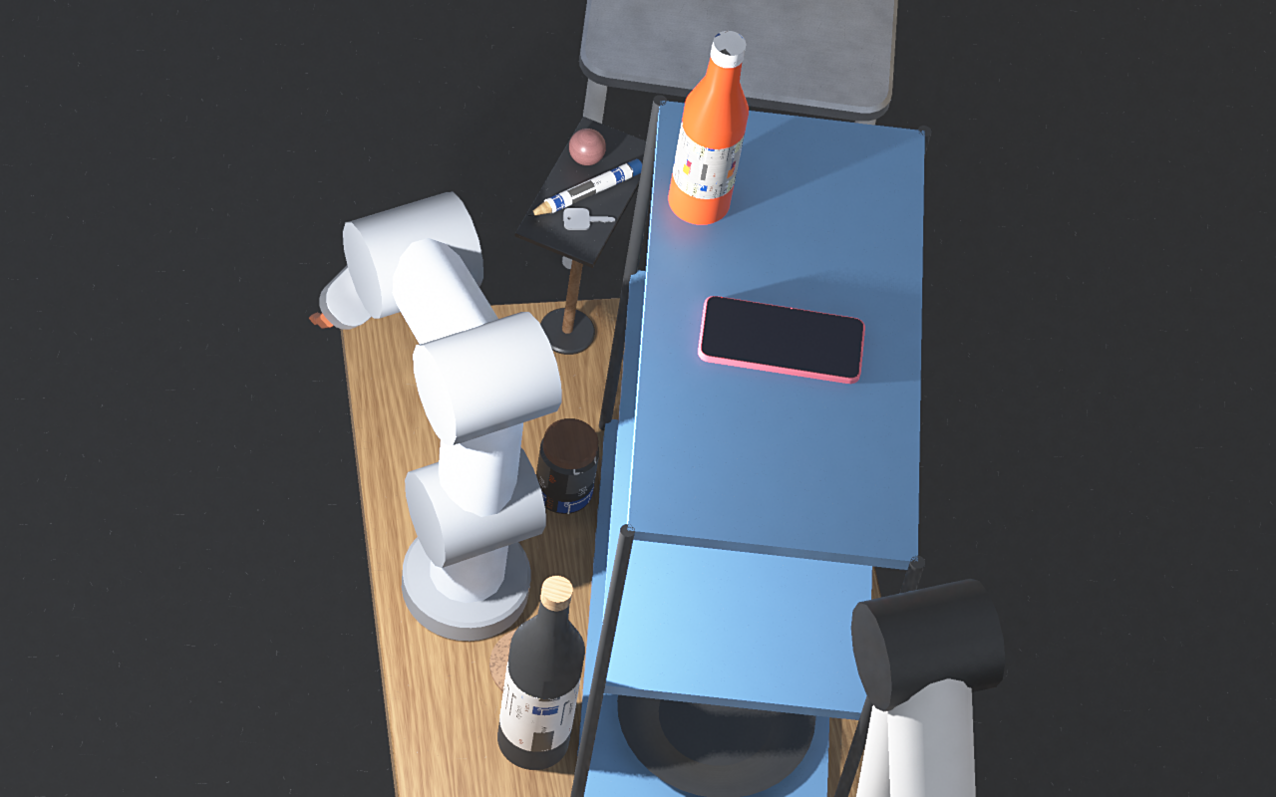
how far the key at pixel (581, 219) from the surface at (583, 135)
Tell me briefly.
About 0.09 m.
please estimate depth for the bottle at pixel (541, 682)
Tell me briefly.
3.35 m or so.
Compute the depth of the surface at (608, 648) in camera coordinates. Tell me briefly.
It's 3.16 m away.
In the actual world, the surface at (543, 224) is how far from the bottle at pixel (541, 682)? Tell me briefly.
Just about 0.52 m.
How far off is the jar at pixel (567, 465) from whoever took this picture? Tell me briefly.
That's 3.60 m.
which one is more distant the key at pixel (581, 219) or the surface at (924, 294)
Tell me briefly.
The farther one is the surface at (924, 294).
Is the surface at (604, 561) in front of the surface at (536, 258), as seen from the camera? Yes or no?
Yes.
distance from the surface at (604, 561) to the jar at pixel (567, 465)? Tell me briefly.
I'd say 0.12 m.
